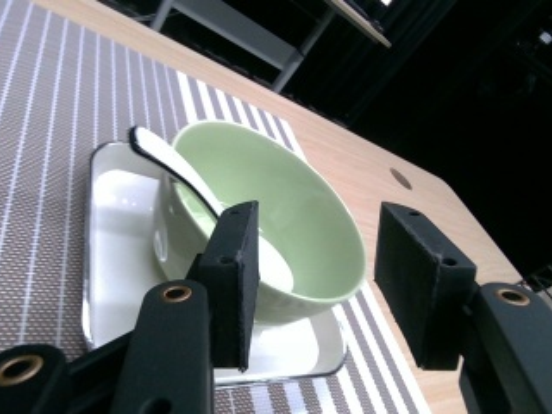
> Distance of the surface at x=264, y=238 from the lens in inches? Digits only.
10.0
> Distance of the surface at x=297, y=76 from the lens in inches? Digits only.
102.4
> Distance of the surface at x=373, y=249 from the lens in inches? Digits only.
15.2
> Distance of the surface at x=250, y=59 from the lens in inches? Digits only.
98.2
> Distance of the surface at x=252, y=357 from the lens in inches? Digits only.
8.1
> Distance of the surface at x=311, y=116 from the lens in inches? Digits only.
22.1
